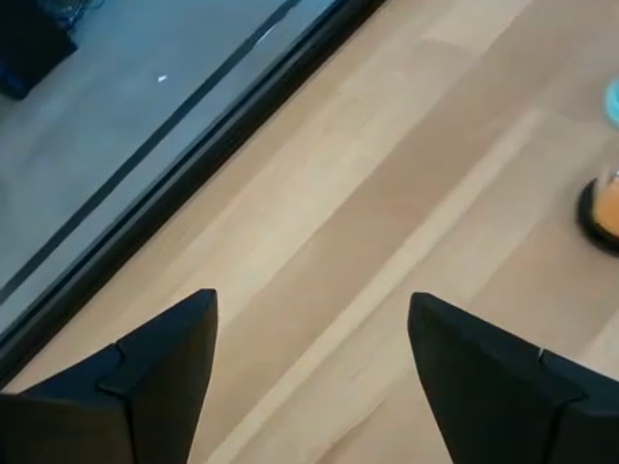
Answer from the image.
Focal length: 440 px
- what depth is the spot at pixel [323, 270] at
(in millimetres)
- Estimated at 258 millimetres.
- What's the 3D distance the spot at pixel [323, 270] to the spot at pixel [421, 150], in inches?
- My estimate is 3.8 inches.
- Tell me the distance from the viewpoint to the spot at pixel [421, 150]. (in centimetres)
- Depth: 27.6 centimetres.
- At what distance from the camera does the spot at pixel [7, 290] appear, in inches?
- About 62.3 inches from the camera.
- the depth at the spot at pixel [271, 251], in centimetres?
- About 27.5 centimetres from the camera.
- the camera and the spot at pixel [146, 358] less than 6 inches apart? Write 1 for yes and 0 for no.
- 1
